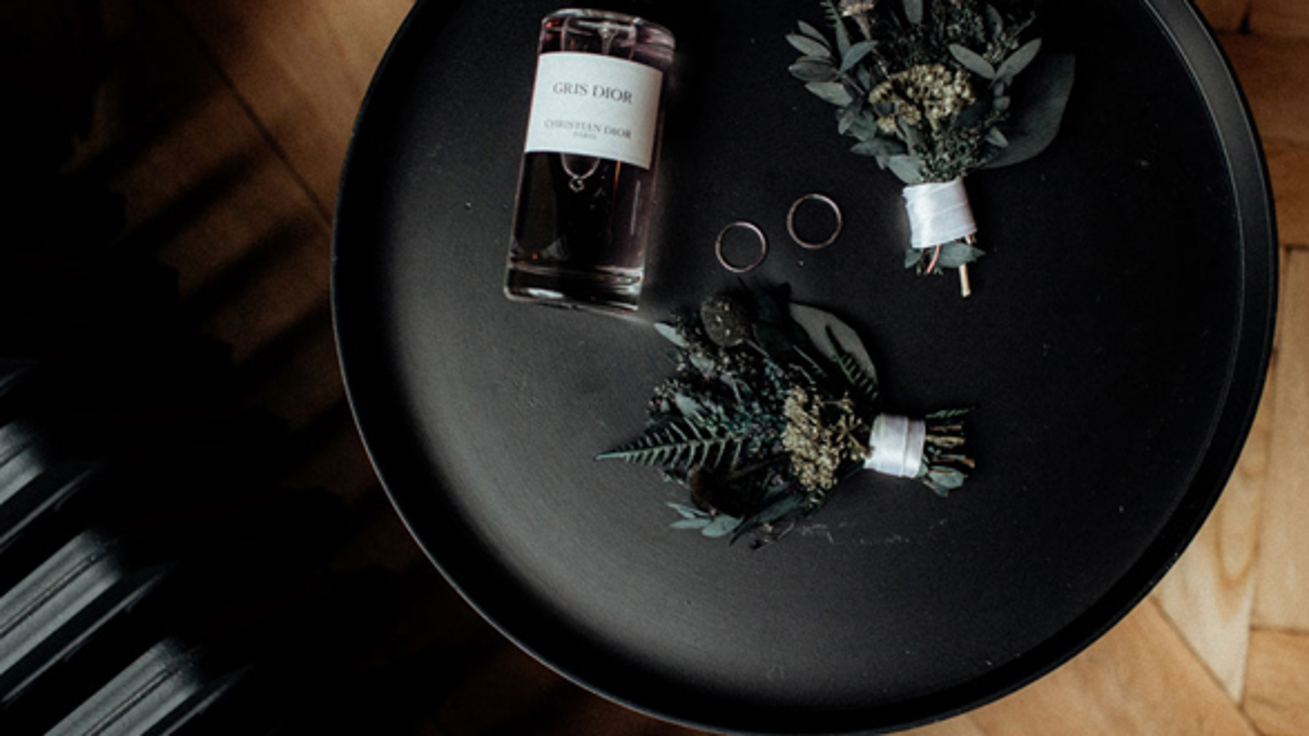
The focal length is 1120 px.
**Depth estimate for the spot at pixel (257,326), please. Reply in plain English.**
The camera sees the spot at pixel (257,326) at a depth of 70.7 centimetres.

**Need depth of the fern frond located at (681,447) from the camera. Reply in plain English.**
In camera coordinates, the fern frond located at (681,447) has a depth of 45.3 centimetres.

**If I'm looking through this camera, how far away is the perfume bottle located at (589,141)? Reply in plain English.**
The perfume bottle located at (589,141) has a depth from the camera of 43.3 centimetres.

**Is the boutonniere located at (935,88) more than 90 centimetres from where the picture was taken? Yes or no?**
no

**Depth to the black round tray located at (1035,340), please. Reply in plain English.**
Relative to the camera, the black round tray located at (1035,340) sits at a depth of 48.0 centimetres.

